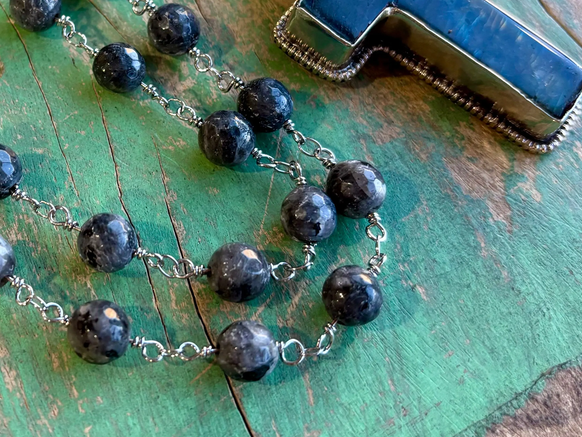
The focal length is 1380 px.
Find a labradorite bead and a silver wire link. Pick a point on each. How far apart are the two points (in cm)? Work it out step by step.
Labradorite bead: pixel (99, 332), depth ~ 17.4 cm
Silver wire link: pixel (171, 353), depth ~ 17.8 cm
Difference across the image ~ 1.0 cm
Depth difference = 17.8 - 17.4 = 0.4 cm
Total distance = sqrt(difference across the image**2 + depth difference**2) = sqrt(1.0**2 + 0.4**2) = 1.1 cm
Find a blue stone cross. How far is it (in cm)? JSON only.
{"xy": [416, 7], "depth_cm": 18.5}
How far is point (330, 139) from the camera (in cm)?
19.1
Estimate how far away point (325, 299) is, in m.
0.179
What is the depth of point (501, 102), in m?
0.185
